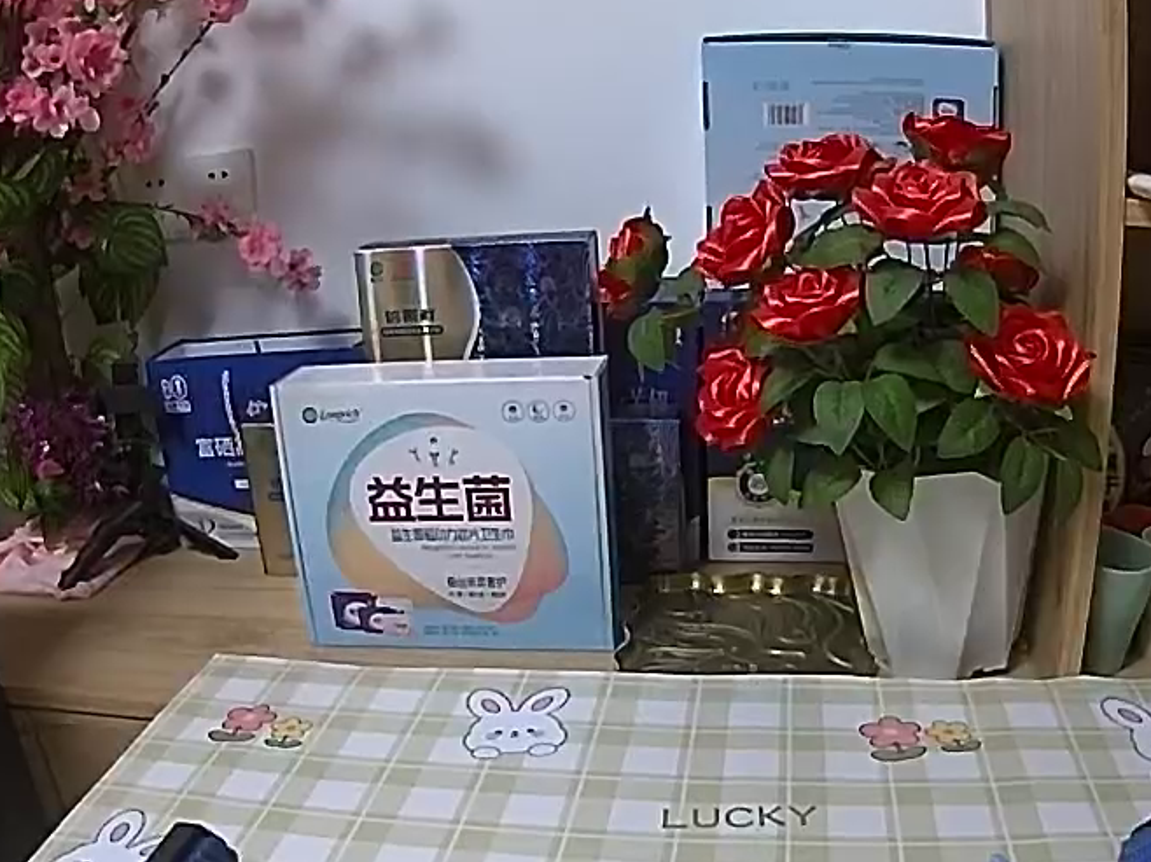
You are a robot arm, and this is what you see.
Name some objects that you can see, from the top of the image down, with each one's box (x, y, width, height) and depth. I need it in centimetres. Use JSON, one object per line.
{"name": "white blue box", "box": [701, 33, 301, 189], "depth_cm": 91.4}
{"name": "red rose plant", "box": [600, 112, 500, 404], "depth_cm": 65.6}
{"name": "white blue box", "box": [145, 329, 221, 224], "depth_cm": 105.2}
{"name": "white blue box", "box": [273, 357, 348, 300], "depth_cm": 85.6}

